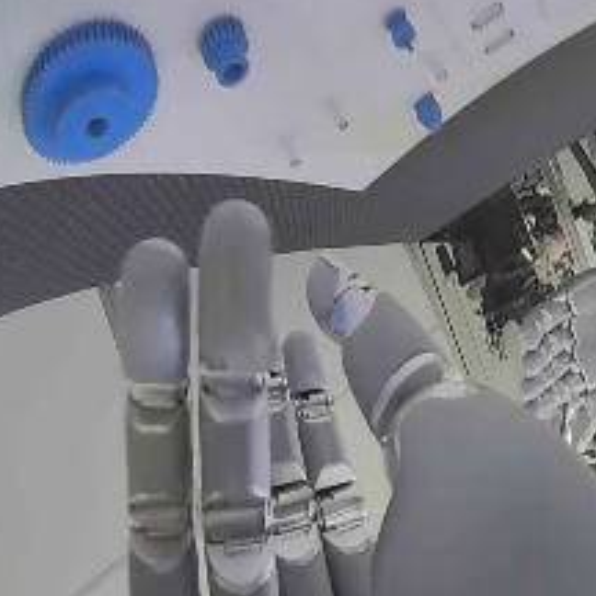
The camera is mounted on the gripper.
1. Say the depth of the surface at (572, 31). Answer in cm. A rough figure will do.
26 cm
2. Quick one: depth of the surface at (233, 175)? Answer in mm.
309 mm
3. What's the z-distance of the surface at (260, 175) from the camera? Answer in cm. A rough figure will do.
33 cm
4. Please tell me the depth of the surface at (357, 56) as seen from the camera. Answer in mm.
240 mm
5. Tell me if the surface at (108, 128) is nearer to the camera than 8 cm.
nope
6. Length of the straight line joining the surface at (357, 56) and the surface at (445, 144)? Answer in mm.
235 mm
